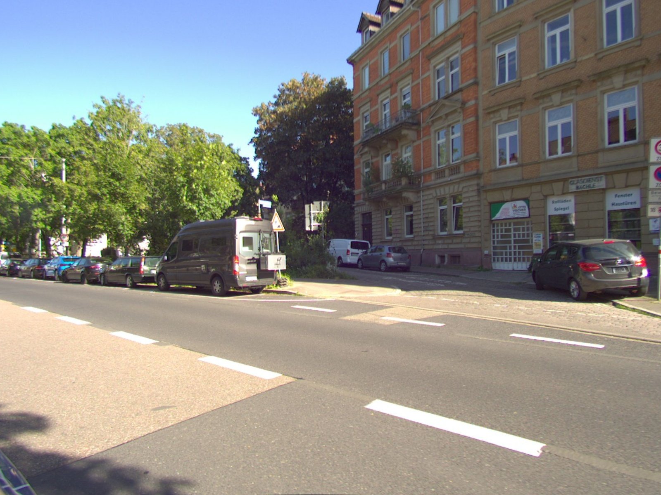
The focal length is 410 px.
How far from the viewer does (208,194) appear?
64.1ft

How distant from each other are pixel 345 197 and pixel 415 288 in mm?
30036

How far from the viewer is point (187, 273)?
1545 centimetres

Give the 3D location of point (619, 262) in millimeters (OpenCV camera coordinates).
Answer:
(7507, 371, 11054)

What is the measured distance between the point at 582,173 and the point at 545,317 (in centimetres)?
1157

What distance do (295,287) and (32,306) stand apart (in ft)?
25.9

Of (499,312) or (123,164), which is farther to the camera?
(123,164)

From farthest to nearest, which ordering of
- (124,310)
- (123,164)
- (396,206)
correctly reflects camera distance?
(396,206) > (123,164) > (124,310)

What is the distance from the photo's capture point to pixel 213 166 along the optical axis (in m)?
20.5

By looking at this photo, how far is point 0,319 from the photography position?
8.56 meters

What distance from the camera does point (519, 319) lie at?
28.1 feet

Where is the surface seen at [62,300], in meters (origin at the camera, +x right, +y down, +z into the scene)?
(-7.80, 1.52, 11.70)

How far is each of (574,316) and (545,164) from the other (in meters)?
12.0

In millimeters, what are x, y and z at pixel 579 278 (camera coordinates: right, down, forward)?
(6708, 807, 11391)

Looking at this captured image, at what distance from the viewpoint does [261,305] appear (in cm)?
1074

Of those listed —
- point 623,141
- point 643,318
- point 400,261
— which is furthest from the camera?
point 400,261

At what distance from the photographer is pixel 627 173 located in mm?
16415

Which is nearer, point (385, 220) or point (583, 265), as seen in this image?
point (583, 265)

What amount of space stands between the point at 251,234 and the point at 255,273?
7.75ft

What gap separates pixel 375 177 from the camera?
2999 centimetres

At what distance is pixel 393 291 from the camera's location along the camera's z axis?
13.5 m

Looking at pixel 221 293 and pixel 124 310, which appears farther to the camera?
pixel 221 293

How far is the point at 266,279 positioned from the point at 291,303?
3.63 m
